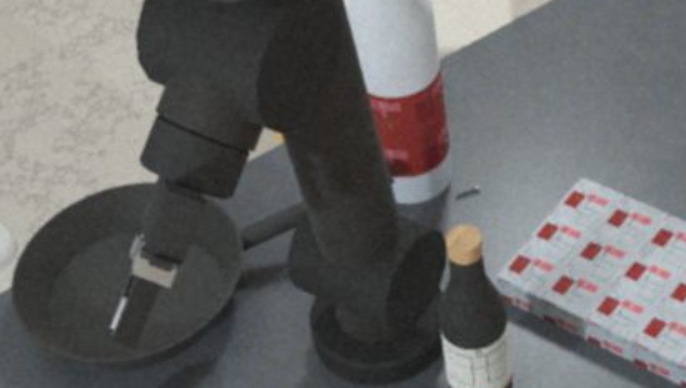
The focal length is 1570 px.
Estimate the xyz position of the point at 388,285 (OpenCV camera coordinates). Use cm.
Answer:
(4.1, 8.2, 141.2)

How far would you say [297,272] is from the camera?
1.471 metres

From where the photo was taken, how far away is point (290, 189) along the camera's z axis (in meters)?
1.716

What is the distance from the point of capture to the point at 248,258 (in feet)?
5.425

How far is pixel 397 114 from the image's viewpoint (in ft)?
5.189

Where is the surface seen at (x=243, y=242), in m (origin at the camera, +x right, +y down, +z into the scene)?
(-0.102, 0.050, 1.616)

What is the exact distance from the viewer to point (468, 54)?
1.826 meters

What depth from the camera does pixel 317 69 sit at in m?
1.166

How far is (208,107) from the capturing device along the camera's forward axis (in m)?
1.137

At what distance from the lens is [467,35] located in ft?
8.441

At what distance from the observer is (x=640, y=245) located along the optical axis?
1.554 meters
